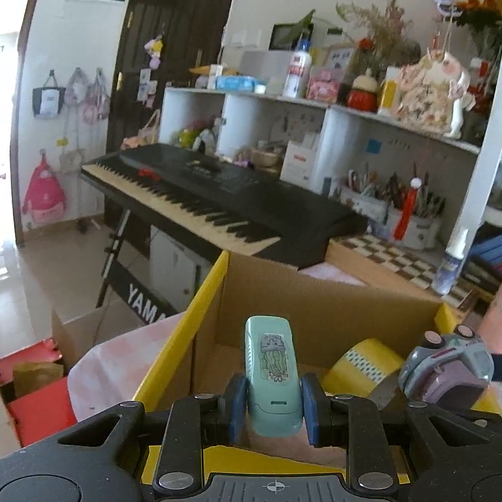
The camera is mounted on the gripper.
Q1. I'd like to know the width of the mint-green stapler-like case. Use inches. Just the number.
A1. 0.9

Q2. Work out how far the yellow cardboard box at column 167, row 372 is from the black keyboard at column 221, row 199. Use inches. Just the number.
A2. 25.2

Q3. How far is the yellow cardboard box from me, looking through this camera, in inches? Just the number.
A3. 7.7

